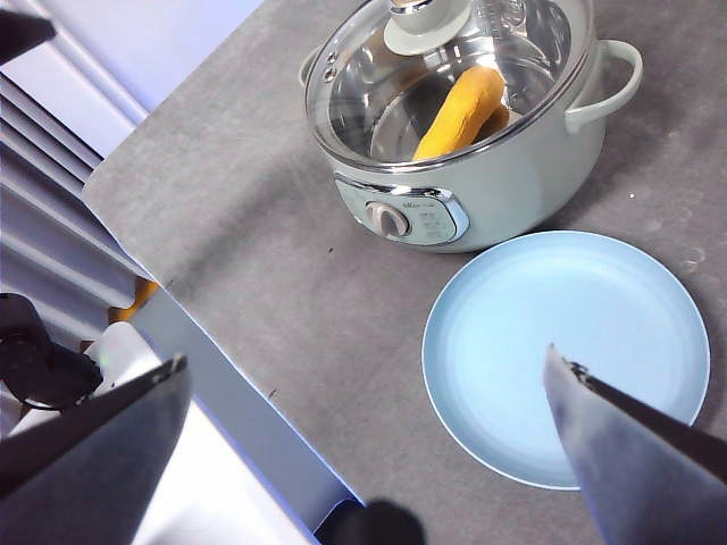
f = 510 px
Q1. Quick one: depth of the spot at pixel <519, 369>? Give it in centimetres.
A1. Around 40.3 cm

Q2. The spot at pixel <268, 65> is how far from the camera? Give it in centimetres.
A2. Around 77.5 cm

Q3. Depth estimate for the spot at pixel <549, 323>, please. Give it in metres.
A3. Around 0.412 m

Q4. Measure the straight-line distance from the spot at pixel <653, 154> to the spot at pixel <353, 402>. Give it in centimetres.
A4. Around 34.5 cm

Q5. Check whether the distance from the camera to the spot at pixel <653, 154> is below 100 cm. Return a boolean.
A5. True

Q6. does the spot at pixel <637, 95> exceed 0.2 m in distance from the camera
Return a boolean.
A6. True

